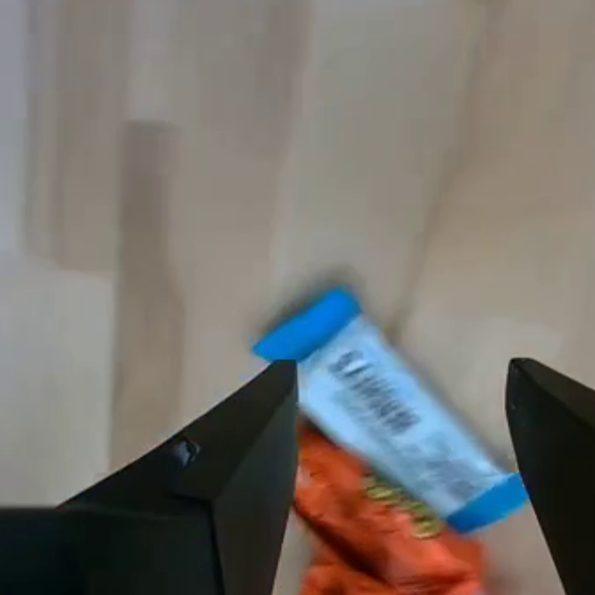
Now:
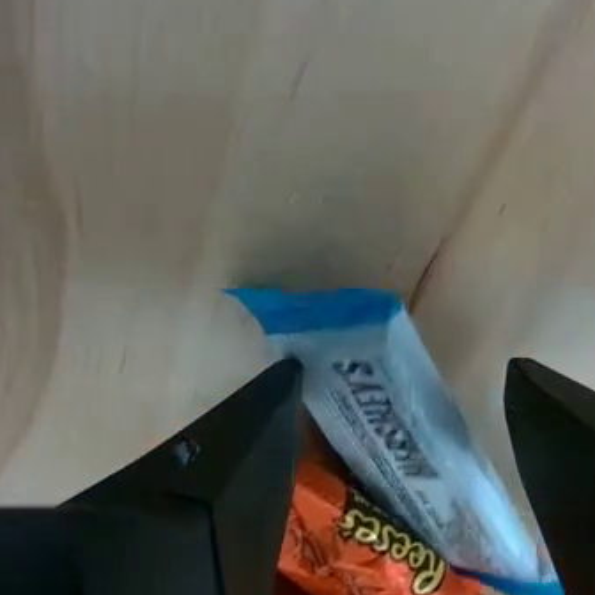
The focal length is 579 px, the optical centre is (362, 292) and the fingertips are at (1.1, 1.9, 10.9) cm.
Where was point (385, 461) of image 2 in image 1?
[379, 430]
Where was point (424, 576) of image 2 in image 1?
[425, 525]
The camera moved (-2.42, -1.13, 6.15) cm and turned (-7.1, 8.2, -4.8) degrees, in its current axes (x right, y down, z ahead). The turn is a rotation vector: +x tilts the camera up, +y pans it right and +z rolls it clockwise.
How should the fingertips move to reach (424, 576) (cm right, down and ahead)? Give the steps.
In image 1: (425, 525)
Lens distortion: small
Corrected for the turn = (425, 525) rotated by (7.1, -8.2, 4.8) degrees = (325, 445)
Parallax in y = 445 - 576 = -131 px
Pixels from centre = 445 - 292 = 153 px
Depth = (focal length * move down - pixels from centre * move ahead) / parallax = (579 * (-1.13) - 153 * 6.15) / (-131) = (-654.27 - 940.95) / (-131) = -1595.22 / (-131) = 12.2 cm
Right of the camera = (x - centre x) * depth / focal length = (424 - 362) * 12.2 / 579 = 1.3 cm
Down from the camera = (y - centre y) * depth / focal length = (576 - 292) * 12.2 / 579 = 6.0 cm
From the fingertips = (right, down, depth) - fingertips = (1.3, 6.0, 12.2) - (1.1, 1.9, 10.9) = (0.2, 4.1, 1.3) cm
Is that point where the fingertips would close? no
